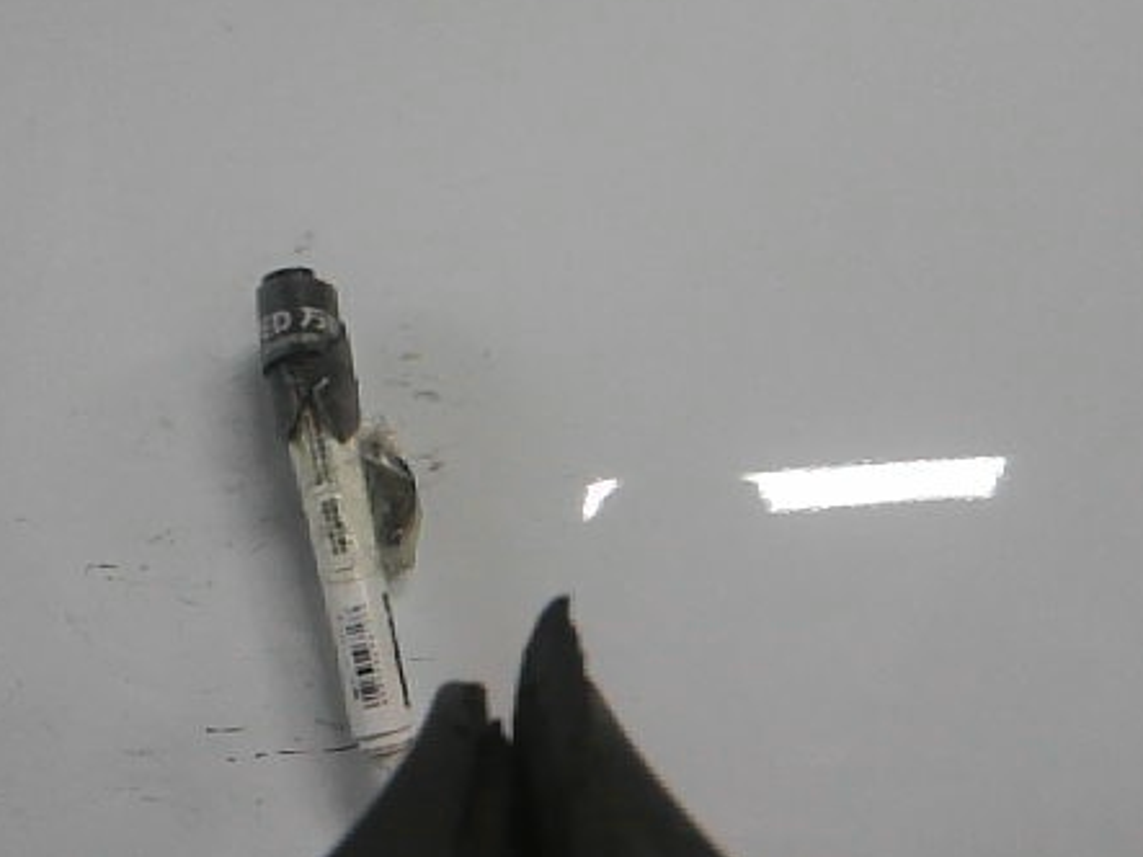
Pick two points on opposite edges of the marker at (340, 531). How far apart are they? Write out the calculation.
Physical span ≈ 11.7 cm
Edge pixels: (288, 268), (385, 754)
Span in pixels = √((385 - 288)² + (754 - 268)²) = 496 px
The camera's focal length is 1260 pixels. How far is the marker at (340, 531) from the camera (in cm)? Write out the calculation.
Depth = focal length · physical span / span in pixels = 1260 · 11.7 / 496 = 29.7 cm
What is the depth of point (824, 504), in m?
0.327
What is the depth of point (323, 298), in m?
0.303
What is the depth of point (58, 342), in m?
0.325
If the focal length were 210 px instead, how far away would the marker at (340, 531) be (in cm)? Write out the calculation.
Depth = focal length · physical span / span in pixels = 210 · 11.7 / 496 = 5.0 cm
